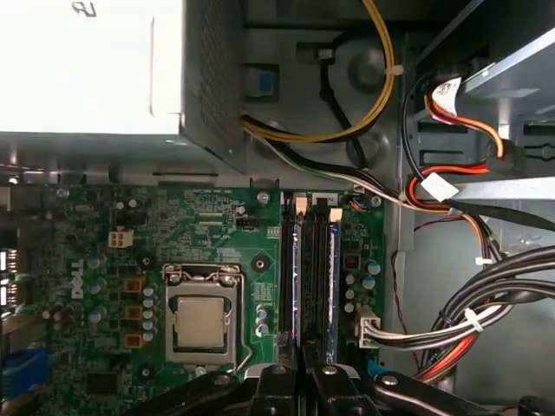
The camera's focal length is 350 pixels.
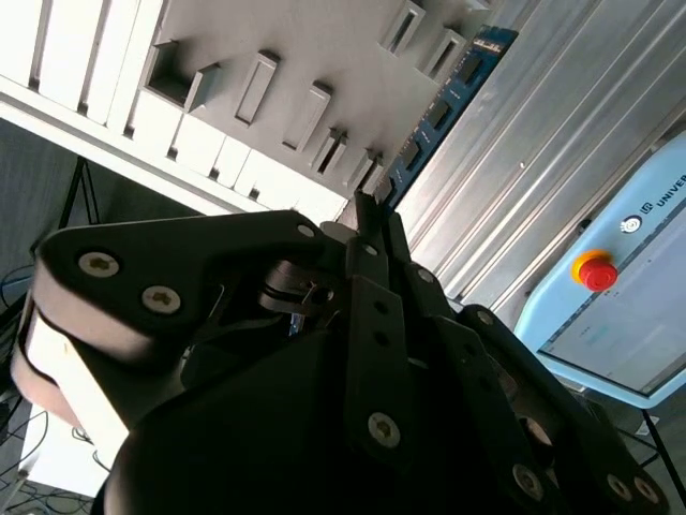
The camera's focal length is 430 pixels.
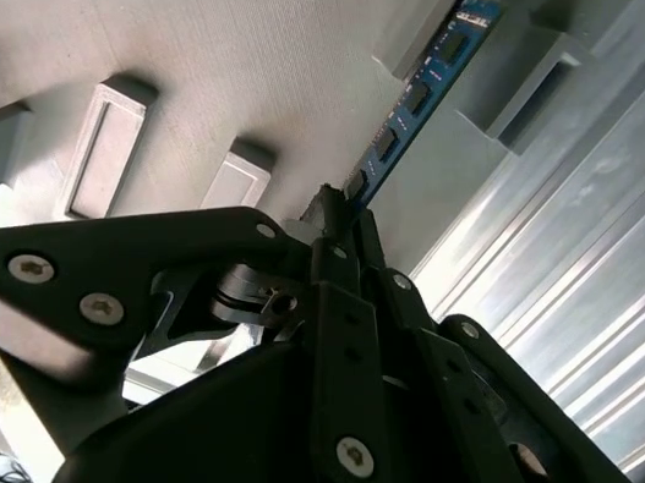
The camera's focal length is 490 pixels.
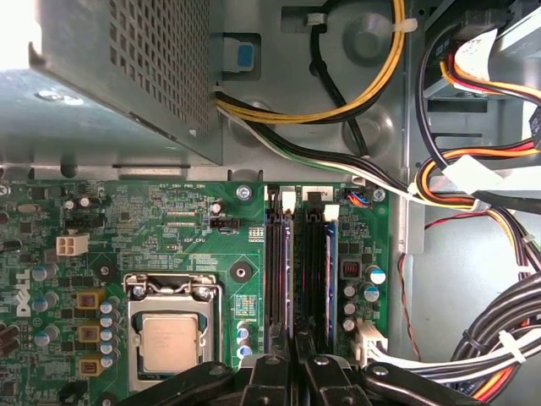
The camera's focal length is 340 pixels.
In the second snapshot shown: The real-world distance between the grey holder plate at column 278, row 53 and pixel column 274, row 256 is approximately 0.272 meters.
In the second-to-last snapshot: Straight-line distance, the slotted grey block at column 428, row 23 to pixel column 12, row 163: 0.156 meters.
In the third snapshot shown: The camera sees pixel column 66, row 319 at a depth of 0.069 meters.
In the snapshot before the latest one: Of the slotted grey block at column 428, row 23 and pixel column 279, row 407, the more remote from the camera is the slotted grey block at column 428, row 23.
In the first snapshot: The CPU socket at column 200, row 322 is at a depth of 0.220 meters.
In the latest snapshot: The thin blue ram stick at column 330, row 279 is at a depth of 0.164 meters.
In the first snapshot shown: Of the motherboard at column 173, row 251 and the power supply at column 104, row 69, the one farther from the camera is the motherboard.
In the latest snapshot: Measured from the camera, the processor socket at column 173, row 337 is 0.179 meters away.
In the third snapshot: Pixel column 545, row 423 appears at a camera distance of 0.101 meters.
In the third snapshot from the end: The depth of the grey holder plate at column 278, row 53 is 0.326 meters.
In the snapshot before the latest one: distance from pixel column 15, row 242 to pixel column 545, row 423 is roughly 0.107 meters
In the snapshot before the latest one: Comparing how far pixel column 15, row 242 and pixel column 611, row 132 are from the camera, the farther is pixel column 611, row 132.
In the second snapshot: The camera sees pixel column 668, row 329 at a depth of 0.438 meters.
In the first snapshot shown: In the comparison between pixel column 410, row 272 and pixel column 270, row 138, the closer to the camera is pixel column 270, row 138.
